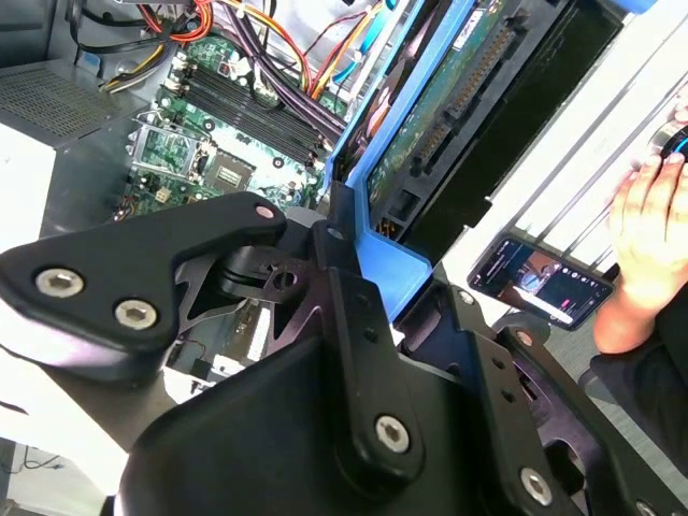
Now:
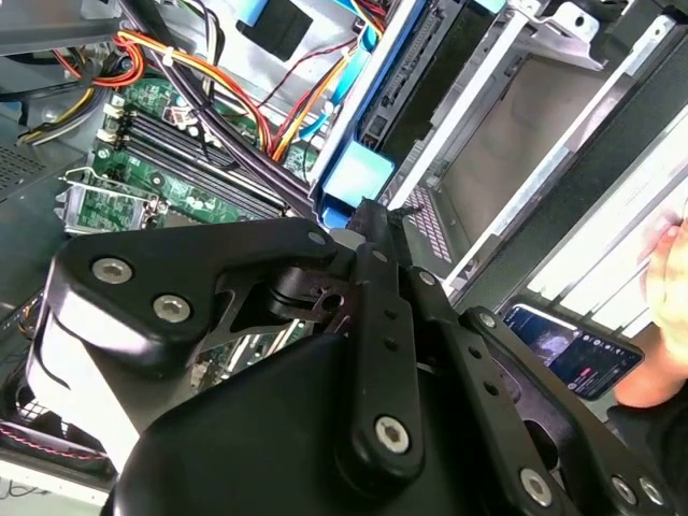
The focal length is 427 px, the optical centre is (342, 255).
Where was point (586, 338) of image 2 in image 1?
[565, 270]
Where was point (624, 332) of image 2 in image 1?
[597, 268]
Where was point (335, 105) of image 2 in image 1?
[363, 55]
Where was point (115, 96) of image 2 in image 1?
[179, 52]
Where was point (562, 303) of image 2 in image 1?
[545, 240]
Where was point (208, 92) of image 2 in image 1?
[262, 43]
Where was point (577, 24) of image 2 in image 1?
out of view
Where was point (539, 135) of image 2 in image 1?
hidden
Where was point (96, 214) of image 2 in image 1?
[155, 155]
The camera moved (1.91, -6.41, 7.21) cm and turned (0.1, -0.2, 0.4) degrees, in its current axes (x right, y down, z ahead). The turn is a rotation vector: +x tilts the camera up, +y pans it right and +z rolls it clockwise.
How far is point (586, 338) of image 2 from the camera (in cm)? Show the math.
In image 1: (565, 270)
Lens distortion: small
Without the rotation = (565, 270) rotated by (-0.1, 0.2, -0.4) degrees = (567, 269)
Parallax in y = 269 − 338 = -69 px
Pixels from centre = 269 − 255 = 14 px
Depth = (focal length × move down − pixels from centre × move ahead) ÷ parallax = (427 × (-6.41) − 14 × 7.21) ÷ (-69) = (-2737.07 − 100.94) ÷ (-69) = -2838.01 ÷ (-69) = 41.1 cm
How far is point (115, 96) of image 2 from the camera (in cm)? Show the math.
In image 1: (179, 52)
Lens distortion: small
Without the rotation = (179, 52) rotated by (-0.1, 0.2, -0.4) degrees = (179, 54)
Parallax in x = 179 − 115 = 64 px
Pixels from centre = 179 − 342 = -163 px
Depth = (focal length × move right − pixels from centre × move ahead) ÷ parallax = (427 × 1.91 − (-163) × 7.21) ÷ 64 = (815.57 − (-1175.23)) ÷ 64 = 1990.8 ÷ 64 = 31.1 cm
